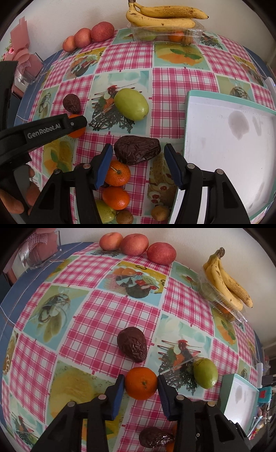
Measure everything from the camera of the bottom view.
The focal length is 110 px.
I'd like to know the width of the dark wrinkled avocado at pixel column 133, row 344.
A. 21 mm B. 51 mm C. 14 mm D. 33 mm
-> D.
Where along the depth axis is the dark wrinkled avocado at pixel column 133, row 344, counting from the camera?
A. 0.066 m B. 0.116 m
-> B.
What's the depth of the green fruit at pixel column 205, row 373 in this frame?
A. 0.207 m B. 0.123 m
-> B.
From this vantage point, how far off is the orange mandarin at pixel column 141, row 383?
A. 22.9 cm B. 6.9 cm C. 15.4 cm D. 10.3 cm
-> D.
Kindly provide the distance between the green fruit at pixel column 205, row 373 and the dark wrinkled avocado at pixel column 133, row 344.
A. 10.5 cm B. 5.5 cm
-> A.
